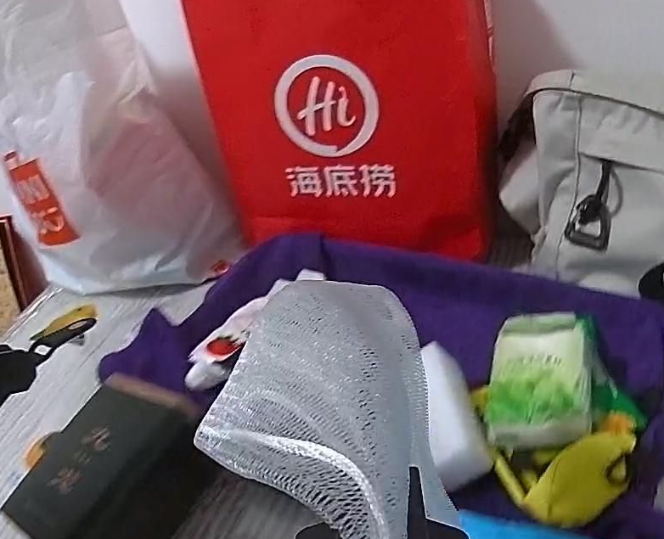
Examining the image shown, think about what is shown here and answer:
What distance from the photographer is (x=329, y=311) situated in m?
0.141

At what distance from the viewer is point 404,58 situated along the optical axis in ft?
1.161

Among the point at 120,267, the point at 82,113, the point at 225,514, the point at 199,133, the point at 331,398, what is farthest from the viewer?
the point at 199,133

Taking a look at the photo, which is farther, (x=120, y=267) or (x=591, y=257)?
(x=120, y=267)

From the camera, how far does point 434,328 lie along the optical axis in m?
0.385

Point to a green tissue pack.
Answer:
[541,383]

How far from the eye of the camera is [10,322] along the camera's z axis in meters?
0.847

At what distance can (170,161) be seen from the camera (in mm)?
466

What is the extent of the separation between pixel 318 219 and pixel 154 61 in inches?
11.71

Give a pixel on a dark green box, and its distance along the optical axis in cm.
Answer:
(99, 476), 24.5 cm

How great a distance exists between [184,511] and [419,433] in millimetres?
217

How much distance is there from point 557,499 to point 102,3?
1.595ft

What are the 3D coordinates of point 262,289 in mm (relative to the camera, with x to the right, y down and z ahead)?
(-58, 16, 437)

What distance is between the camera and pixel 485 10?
0.374 metres

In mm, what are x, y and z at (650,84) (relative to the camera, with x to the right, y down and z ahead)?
(217, -140, 303)

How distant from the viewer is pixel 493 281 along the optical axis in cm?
38.1

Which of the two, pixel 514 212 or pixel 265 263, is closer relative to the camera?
pixel 514 212

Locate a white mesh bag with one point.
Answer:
(320, 383)

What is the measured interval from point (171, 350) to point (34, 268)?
64.7 cm

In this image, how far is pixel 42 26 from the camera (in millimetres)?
351
